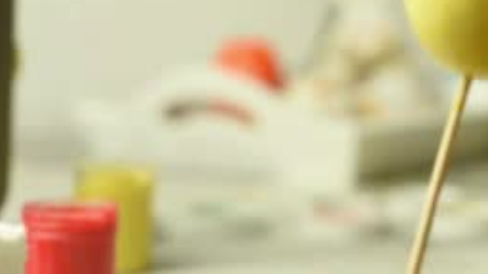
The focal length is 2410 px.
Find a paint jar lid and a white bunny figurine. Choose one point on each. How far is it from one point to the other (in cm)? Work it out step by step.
Paint jar lid: pixel (71, 219), depth ≈ 75.8 cm
White bunny figurine: pixel (365, 48), depth ≈ 116.6 cm
Offset across the image ≈ 7.8 cm
Depth offset = 116.6 - 75.8 = 40.8 cm
Distance = √(offset across the image² + depth offset²) = √(7.8² + 40.8²) = 41.5 cm
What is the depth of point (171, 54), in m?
1.247
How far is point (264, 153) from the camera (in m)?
1.089
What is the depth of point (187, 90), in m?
1.115
